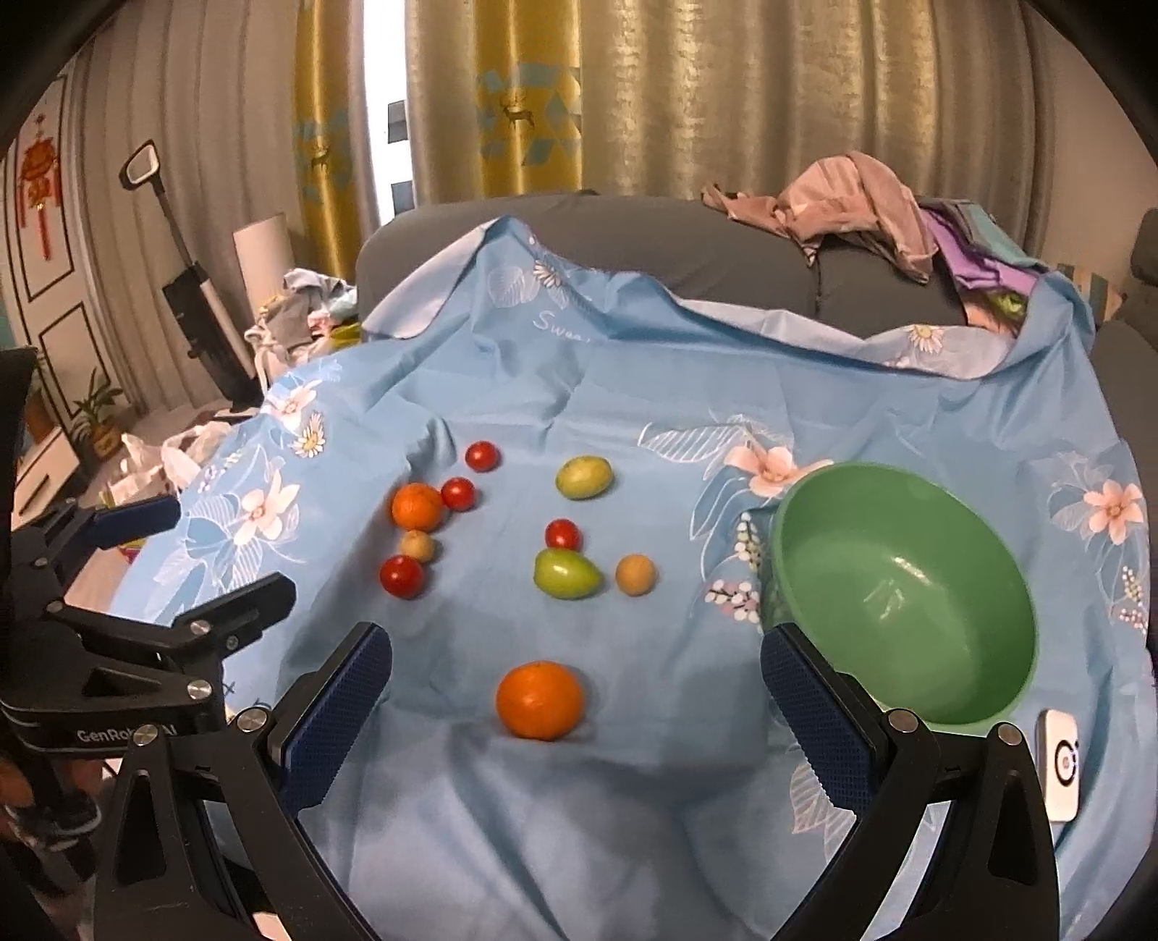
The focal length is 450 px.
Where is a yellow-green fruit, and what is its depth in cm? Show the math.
Position in the image: (588, 475)
Edge pixels: (556, 486), (611, 468)
Apparent span = √((611 − 556)² + (486 − 468)²) = 58 px
Real span ≈ 4.6 cm
Distance from the camera = focal length × real span / apparent span = 450 × 4.6 / 58 = 35.7 cm
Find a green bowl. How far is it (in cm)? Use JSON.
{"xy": [898, 583], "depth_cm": 27.4}
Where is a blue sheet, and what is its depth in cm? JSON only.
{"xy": [681, 818], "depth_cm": 17.3}
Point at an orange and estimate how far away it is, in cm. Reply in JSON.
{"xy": [536, 697], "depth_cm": 20.5}
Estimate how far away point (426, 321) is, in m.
0.65
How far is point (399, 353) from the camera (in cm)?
53.9
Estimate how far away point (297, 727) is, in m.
0.06
